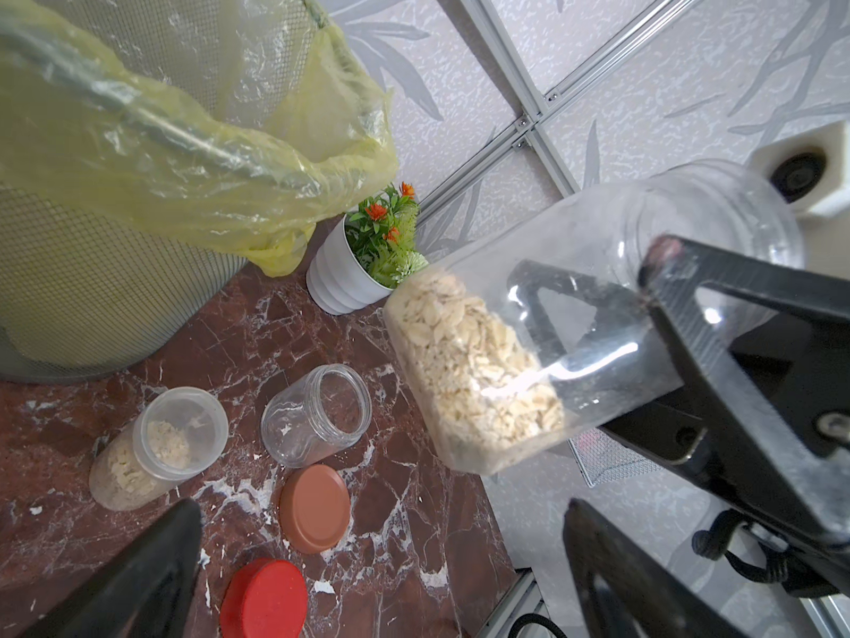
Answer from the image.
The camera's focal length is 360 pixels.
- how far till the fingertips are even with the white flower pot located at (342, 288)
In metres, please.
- 0.415m
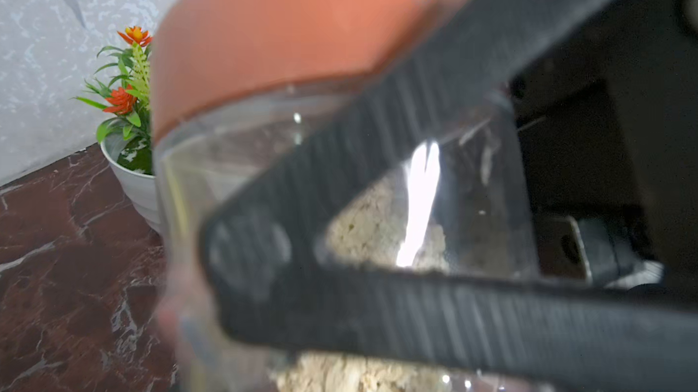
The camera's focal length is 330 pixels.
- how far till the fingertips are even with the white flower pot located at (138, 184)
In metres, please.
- 0.219m
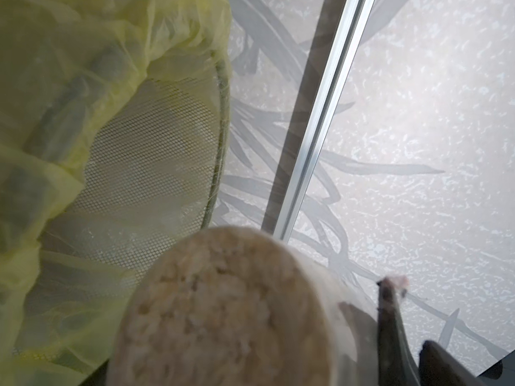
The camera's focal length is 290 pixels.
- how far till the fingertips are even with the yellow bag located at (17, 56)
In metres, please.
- 0.019m
